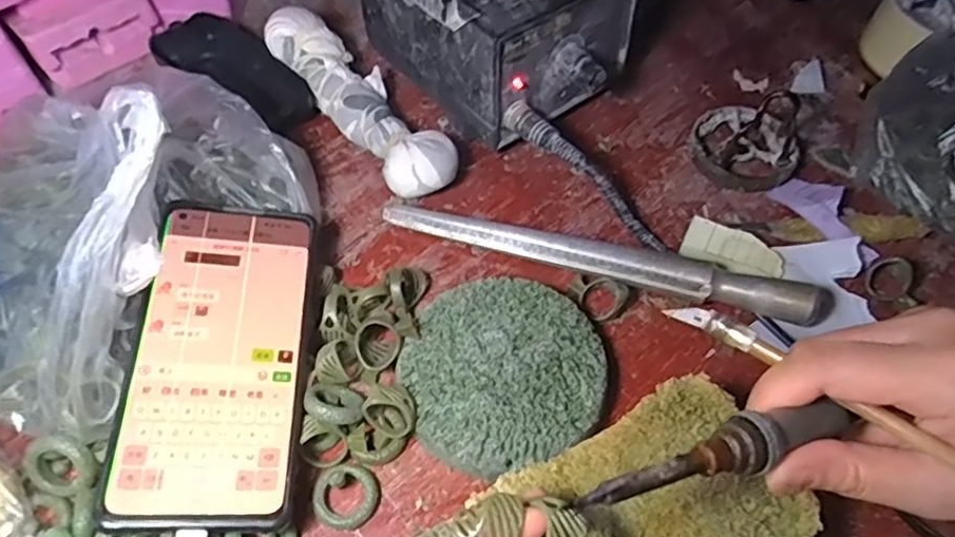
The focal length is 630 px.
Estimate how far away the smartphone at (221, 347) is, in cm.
29.9
